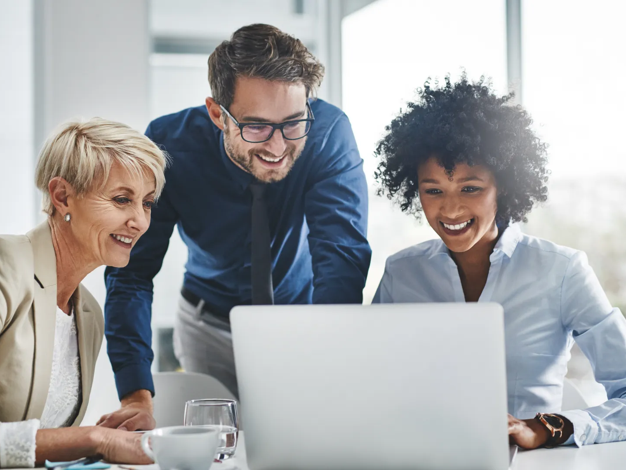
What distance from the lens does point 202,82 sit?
335 centimetres

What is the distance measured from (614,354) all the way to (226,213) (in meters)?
1.21

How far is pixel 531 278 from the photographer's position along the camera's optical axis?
1.77 meters

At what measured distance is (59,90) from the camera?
3.05m

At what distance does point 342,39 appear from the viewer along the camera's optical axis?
140 inches

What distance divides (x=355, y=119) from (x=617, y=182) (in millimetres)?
1582

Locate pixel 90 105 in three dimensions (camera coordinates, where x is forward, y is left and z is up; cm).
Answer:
(307, 102, 59)

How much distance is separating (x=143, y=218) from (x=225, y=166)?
0.49m

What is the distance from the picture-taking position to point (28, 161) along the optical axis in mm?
3139

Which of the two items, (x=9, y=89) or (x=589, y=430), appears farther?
(x=9, y=89)

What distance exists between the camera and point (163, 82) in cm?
333

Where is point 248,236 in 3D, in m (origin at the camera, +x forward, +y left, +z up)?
(2.17, 0.21, 0.00)

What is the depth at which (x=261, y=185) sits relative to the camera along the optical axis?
2.13 meters

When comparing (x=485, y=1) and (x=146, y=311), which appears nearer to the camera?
(x=146, y=311)

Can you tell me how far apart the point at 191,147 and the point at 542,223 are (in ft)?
7.72

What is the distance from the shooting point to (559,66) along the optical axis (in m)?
3.74

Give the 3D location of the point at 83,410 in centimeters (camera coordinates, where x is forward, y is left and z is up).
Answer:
(159, 54, -42)

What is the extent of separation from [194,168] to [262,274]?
40 centimetres

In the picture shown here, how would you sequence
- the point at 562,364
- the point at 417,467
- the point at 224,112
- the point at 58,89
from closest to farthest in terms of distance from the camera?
1. the point at 417,467
2. the point at 562,364
3. the point at 224,112
4. the point at 58,89

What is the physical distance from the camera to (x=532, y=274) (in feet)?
5.81

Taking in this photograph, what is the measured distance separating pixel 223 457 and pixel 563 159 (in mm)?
3122

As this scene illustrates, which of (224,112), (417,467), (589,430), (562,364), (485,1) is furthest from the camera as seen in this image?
(485,1)

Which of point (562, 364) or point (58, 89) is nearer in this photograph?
point (562, 364)
